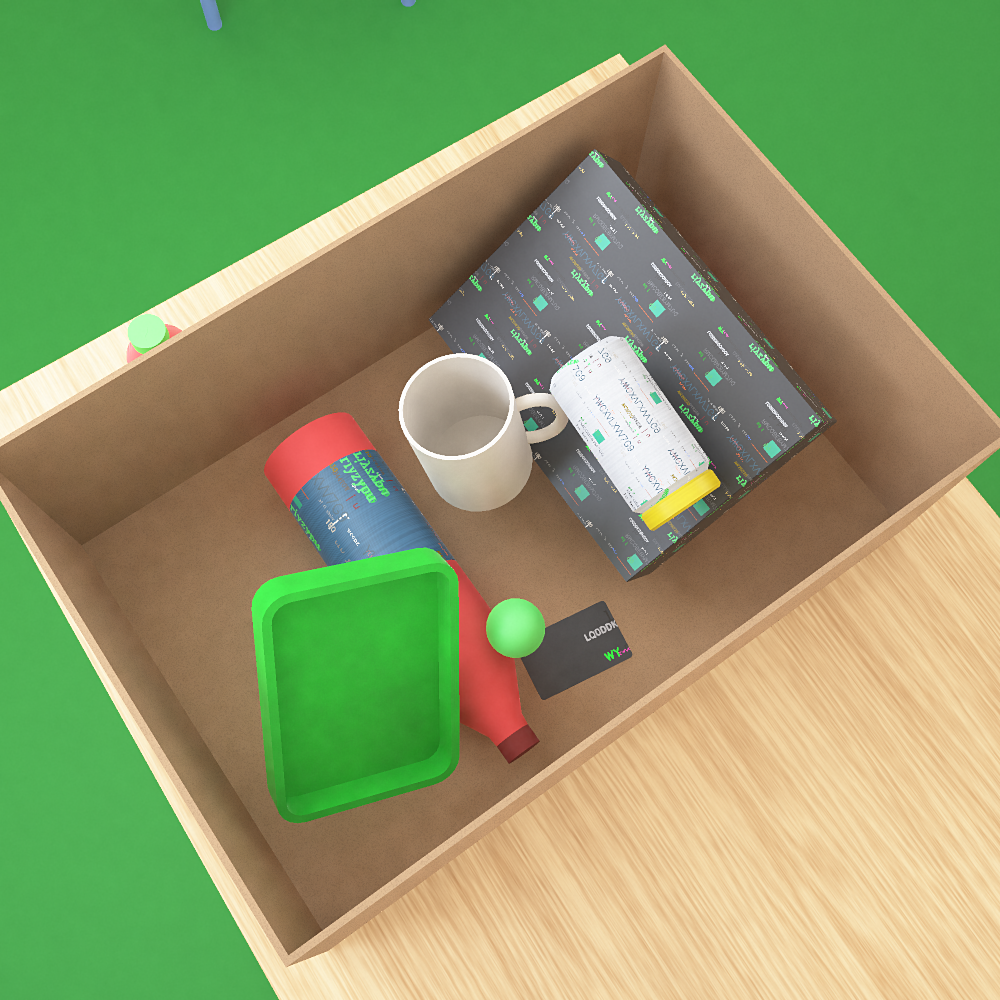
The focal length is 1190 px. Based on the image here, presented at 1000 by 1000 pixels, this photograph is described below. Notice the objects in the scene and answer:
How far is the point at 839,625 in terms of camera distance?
3.330ft

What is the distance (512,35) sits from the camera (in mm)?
2329

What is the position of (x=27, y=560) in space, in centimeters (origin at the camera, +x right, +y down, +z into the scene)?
(-78.4, 10.0, 197.7)

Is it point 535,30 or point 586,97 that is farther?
point 535,30

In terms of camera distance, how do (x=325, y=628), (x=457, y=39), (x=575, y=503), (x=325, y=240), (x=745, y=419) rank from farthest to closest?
(x=457, y=39)
(x=325, y=240)
(x=575, y=503)
(x=745, y=419)
(x=325, y=628)

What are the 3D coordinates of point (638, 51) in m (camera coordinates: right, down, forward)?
(0.270, -0.874, 2.324)

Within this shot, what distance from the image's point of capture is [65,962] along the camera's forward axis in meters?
1.784

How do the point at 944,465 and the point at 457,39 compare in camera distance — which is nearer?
the point at 944,465

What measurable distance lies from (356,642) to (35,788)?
1.233m

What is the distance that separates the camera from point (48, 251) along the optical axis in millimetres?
2158

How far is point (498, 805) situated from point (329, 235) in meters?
0.600

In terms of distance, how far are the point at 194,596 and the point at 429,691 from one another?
0.783 ft

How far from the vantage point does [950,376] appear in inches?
33.54

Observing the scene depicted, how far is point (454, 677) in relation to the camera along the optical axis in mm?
879

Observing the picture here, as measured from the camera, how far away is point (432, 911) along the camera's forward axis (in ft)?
3.069

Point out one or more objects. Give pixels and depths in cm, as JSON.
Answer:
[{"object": "box", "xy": [672, 323], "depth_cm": 91.9}, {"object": "jar", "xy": [633, 431], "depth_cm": 84.4}]

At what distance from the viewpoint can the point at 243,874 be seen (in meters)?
0.748

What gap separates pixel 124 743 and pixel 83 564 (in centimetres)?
102.4
